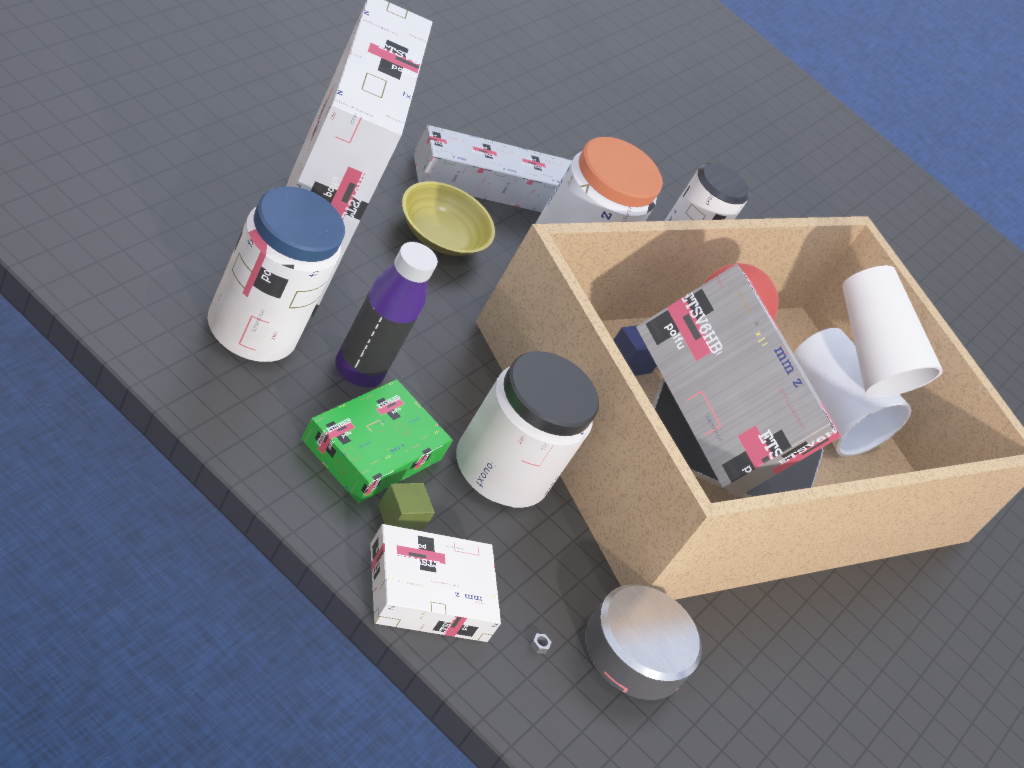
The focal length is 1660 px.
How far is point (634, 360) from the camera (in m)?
1.451
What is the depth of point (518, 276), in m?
1.382
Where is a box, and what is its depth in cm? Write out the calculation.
Pixel: (434, 583)
Opposite edges: (372, 572), (497, 593)
Span in pixels = sqrt((497 - 372)^2 + (593 - 572)^2) = 127 px
Physical span: about 9.3 cm
Distance from the camera = focal length * physical span / span in pixels = 1660 * 9.3 / 127 = 121.6 cm
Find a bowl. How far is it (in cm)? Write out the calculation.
Pixel: (447, 218)
Opposite edges: (406, 192), (487, 246)
Span in pixels = sqrt((487 - 406)^2 + (246 - 192)^2) = 97 px
Physical span: about 8.7 cm
Distance from the camera = focal length * physical span / span in pixels = 1660 * 8.7 / 97 = 148.9 cm
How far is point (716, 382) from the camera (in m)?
1.335
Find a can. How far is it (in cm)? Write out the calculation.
Pixel: (643, 642)
Opposite edges: (600, 605), (686, 679)
Span in pixels = sqrt((686 - 600)^2 + (679 - 605)^2) = 113 px
Physical span: about 8.3 cm
Distance from the camera = focal length * physical span / span in pixels = 1660 * 8.3 / 113 = 121.9 cm
